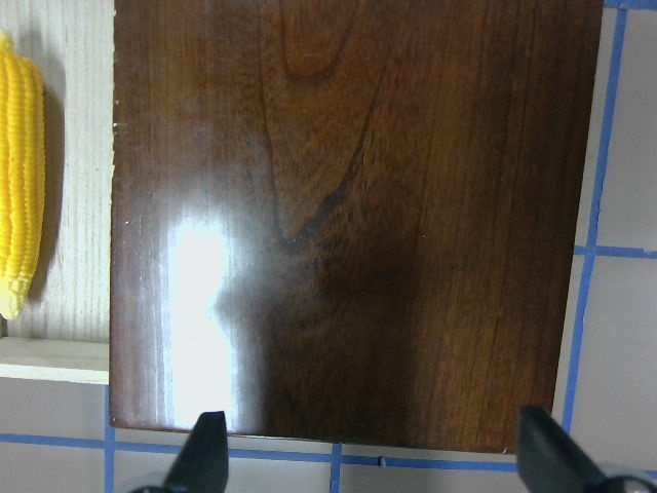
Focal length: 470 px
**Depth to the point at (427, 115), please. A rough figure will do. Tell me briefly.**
Depth: 26 centimetres.

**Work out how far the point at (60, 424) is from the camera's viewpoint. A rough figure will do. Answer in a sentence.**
The camera is 51 centimetres from the point at (60, 424).

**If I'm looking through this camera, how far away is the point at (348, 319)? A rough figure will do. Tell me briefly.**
27 centimetres from the camera.

